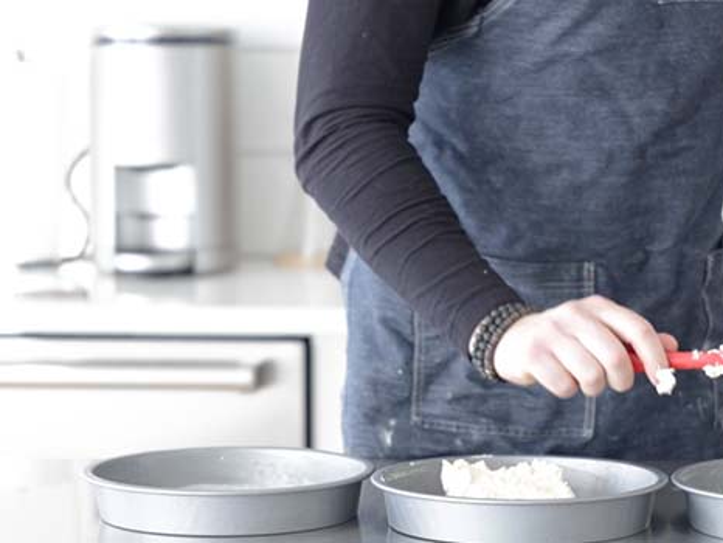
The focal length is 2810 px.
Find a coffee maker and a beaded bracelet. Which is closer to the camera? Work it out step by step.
Coffee maker: at (162, 149), depth: about 392.2 cm
Beaded bracelet: at (494, 337), depth: about 239.0 cm
Depths: 239.0 < 392.2
Closer: beaded bracelet
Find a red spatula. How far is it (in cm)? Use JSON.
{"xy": [722, 357], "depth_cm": 234.7}
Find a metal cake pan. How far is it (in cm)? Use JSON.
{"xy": [228, 491], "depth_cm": 236.5}
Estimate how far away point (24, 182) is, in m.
3.942
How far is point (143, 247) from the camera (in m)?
3.980
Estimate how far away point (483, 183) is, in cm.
278.0
